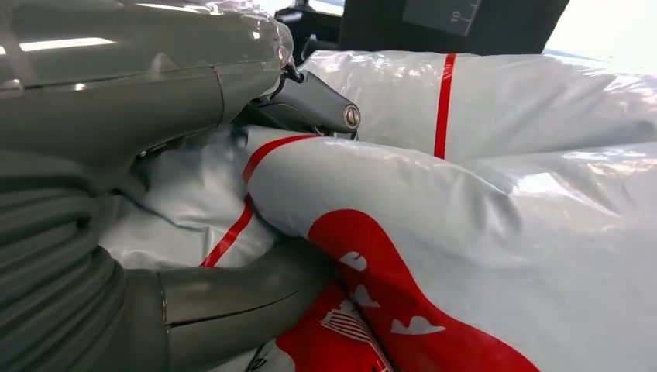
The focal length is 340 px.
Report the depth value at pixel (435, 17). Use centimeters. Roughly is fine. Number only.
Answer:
24
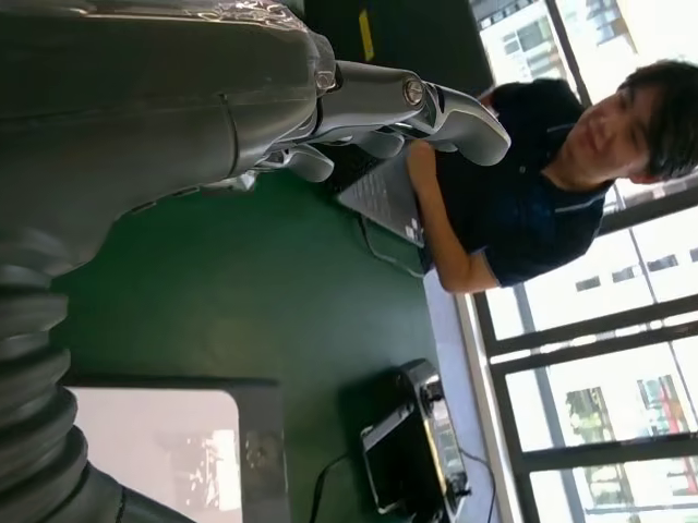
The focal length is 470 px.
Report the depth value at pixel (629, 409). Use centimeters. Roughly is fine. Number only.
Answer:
288
